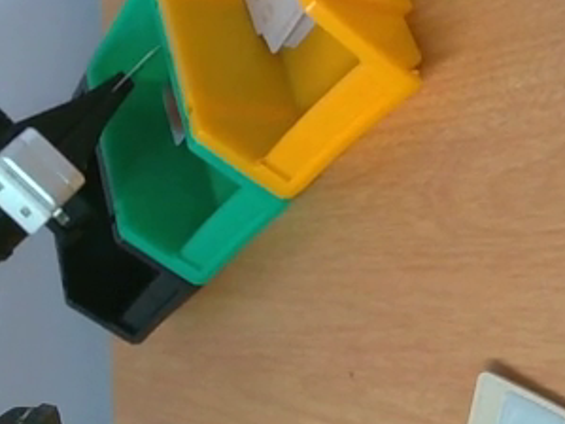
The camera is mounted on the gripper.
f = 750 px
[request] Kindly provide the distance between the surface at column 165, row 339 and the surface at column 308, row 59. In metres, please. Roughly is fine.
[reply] 0.29 m.
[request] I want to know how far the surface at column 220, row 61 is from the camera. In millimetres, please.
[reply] 453 mm.
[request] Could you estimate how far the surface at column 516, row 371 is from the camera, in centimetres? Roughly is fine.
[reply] 34 cm.
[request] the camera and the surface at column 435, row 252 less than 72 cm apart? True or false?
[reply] True.
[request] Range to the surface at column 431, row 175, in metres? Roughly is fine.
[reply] 0.38 m.
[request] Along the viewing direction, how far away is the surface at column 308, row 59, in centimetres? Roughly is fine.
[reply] 46 cm.
